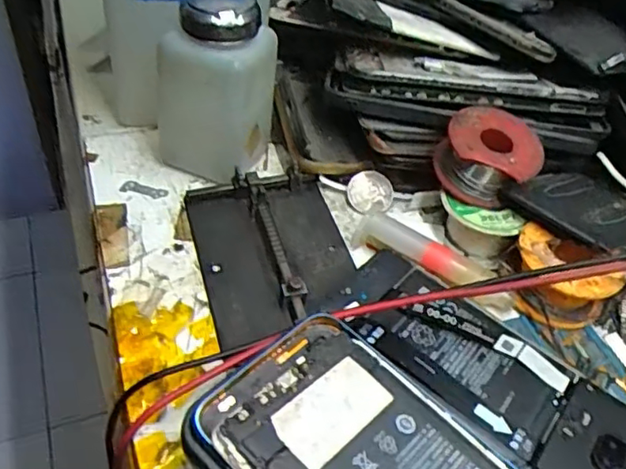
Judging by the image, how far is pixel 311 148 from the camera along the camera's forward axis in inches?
14.22

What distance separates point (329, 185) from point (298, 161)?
0.087 feet

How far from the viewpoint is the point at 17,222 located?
1.641m

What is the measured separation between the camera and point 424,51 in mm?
391

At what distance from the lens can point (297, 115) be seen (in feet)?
1.229

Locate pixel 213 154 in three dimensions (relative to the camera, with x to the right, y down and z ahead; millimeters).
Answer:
(-58, -47, 360)

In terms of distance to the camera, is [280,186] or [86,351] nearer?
[280,186]

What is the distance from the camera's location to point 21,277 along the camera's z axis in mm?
1561

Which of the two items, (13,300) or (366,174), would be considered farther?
(13,300)

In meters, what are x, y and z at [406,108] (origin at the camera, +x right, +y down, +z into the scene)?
(0.055, -0.074, 0.361)

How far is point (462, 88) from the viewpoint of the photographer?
1.160ft

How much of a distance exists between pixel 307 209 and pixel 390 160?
57 mm

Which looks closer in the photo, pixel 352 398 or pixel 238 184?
pixel 352 398

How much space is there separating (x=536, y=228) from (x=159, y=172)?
219 mm

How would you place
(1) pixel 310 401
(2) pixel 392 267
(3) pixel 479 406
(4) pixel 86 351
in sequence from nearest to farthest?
(1) pixel 310 401 → (3) pixel 479 406 → (2) pixel 392 267 → (4) pixel 86 351

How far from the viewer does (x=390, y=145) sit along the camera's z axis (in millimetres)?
360

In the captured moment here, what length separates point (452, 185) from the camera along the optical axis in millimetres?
340

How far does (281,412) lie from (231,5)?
0.681 feet

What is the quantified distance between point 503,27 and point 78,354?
149.4 centimetres

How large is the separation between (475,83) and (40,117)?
1.452 m

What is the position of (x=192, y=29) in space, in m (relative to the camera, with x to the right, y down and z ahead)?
(-0.063, -0.108, 0.325)

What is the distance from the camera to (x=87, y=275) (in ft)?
1.391

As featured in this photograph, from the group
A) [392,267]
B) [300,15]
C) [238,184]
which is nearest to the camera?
[392,267]
